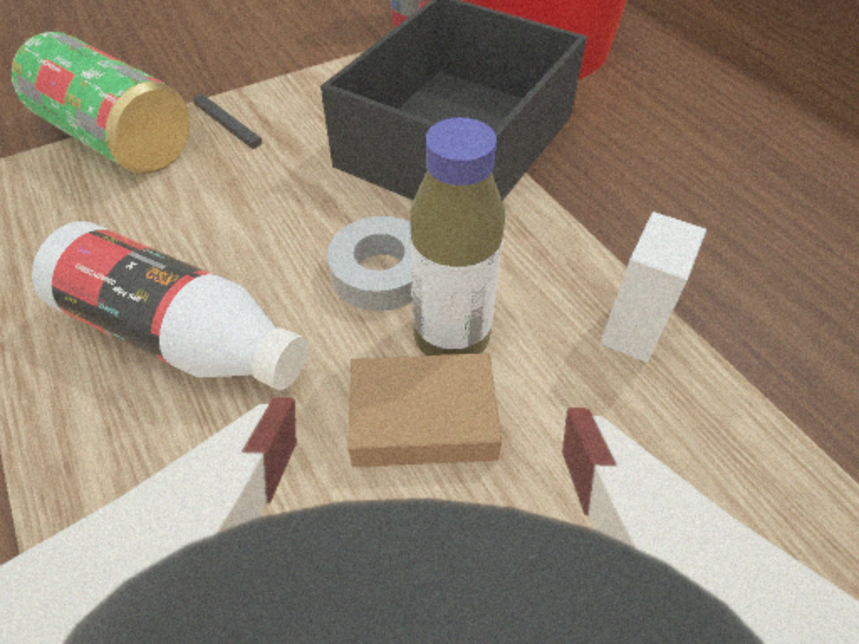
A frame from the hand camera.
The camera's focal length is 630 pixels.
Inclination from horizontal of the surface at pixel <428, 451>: 88 deg
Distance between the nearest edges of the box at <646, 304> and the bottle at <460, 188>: 6.4 cm
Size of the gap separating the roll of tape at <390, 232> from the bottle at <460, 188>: 1.1 cm
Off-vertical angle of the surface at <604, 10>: 5 deg
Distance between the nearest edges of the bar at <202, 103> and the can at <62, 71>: 3.2 cm
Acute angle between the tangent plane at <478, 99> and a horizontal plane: 0 deg
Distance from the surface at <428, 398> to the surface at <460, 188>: 11.0 cm
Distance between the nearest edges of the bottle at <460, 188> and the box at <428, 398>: 0.8 cm
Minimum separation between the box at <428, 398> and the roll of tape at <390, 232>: 4.9 cm
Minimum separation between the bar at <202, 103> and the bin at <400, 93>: 6.3 cm
